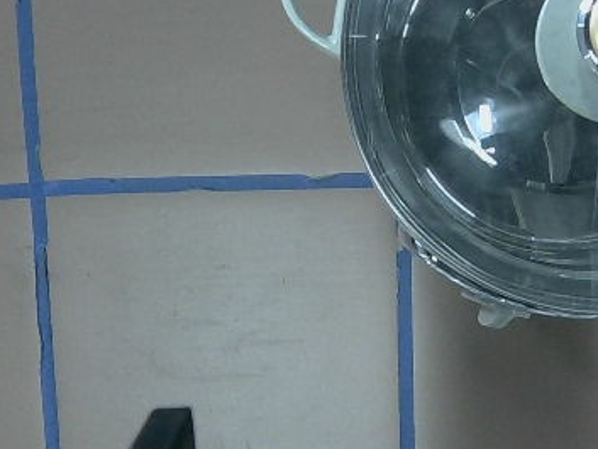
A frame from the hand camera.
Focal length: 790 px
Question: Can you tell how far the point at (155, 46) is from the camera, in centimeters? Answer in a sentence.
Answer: The depth of the point at (155, 46) is 51.5 centimeters.

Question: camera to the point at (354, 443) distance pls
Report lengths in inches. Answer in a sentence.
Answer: The point at (354, 443) lies at roughly 20.5 inches from the camera.

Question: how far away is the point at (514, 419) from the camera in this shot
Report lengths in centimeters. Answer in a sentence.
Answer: The point at (514, 419) is at a depth of 50.2 centimeters.

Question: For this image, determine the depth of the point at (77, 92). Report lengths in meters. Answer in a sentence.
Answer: The point at (77, 92) has a depth from the camera of 0.525 meters.

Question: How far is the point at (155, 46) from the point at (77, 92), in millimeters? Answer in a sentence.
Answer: The point at (155, 46) and the point at (77, 92) are 59 millimeters apart.

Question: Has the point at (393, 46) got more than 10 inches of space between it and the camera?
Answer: Yep.

